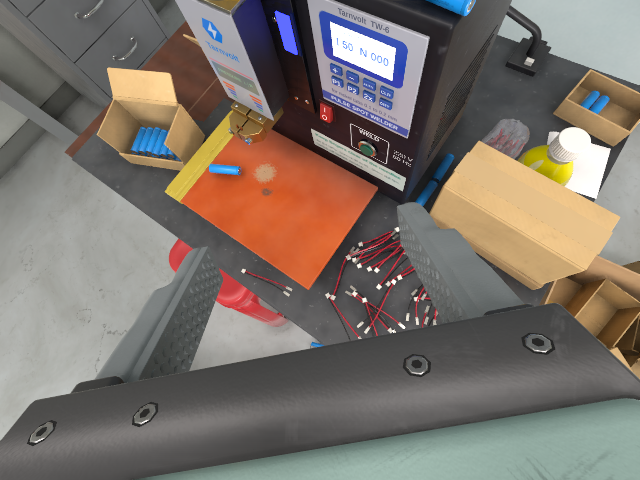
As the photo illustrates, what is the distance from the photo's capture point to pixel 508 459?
1.63 inches

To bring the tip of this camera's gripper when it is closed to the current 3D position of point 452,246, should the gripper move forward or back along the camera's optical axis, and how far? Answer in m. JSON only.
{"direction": "back", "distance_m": 0.046}

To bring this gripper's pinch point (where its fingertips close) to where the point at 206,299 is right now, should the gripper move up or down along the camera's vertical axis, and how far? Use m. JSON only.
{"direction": "down", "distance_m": 0.023}

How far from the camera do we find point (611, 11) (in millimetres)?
837

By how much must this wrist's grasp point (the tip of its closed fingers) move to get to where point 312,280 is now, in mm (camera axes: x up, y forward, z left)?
(-55, 302, 4)

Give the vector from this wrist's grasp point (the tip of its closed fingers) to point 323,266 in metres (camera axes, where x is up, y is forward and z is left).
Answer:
(-0.035, 0.306, -0.012)

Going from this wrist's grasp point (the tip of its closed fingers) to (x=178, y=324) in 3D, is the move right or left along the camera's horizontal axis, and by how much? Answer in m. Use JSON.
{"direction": "left", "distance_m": 0.042}

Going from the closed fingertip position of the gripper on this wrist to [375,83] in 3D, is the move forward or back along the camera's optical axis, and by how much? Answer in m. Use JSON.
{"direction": "forward", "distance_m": 0.151}

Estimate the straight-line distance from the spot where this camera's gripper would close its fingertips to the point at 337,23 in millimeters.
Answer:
218

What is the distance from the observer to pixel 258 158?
52.5cm

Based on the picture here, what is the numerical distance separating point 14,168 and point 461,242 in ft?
7.276

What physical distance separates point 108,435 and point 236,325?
126.1cm

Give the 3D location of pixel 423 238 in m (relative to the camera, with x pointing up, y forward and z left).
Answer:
(0.001, 0.116, -0.037)

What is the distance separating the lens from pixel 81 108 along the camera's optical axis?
1689mm

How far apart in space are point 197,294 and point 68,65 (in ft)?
5.127

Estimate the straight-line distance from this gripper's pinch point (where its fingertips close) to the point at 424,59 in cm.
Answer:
19.3

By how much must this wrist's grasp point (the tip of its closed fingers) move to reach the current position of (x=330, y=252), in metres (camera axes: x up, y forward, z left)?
(-0.016, 0.311, -0.022)

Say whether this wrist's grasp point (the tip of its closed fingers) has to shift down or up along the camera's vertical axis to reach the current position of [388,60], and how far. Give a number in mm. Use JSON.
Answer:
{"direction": "up", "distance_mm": 152}

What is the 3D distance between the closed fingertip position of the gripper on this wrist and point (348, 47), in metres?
0.219

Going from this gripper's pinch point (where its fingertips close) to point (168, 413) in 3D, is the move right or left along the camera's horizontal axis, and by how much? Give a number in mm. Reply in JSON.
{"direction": "left", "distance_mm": 21}
